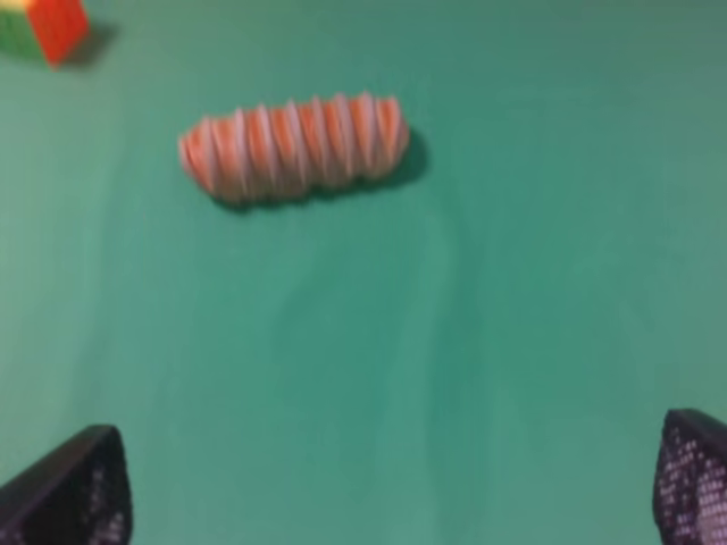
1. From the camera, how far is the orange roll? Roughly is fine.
423 millimetres or so.
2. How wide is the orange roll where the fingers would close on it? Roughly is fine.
Roughly 57 millimetres.
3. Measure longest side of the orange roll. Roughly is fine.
close to 143 millimetres
